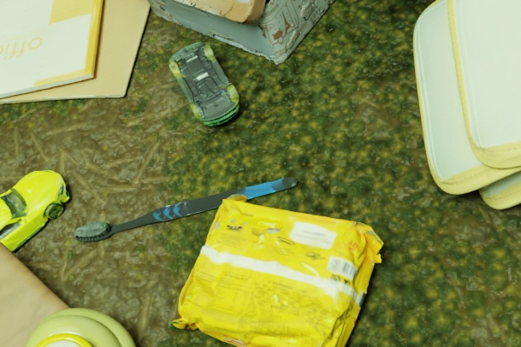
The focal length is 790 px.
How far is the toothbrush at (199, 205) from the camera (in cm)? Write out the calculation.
Edge pixels: (74, 237), (296, 184)
Physical span across the view ≈ 18.4 cm
Apparent span = sqrt((296 - 74)^2 + (237 - 184)^2) = 228 px
Distance = focal length * physical span / apparent span = 790 * 18.4 / 228 = 63.8 cm
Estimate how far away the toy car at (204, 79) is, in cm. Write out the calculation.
Edge pixels: (182, 47), (227, 122)
Physical span across the view ≈ 7.7 cm
Apparent span = sqrt((227 - 182)^2 + (122 - 47)^2) = 87 px
Distance = focal length * physical span / apparent span = 790 * 7.7 / 87 = 69.9 cm
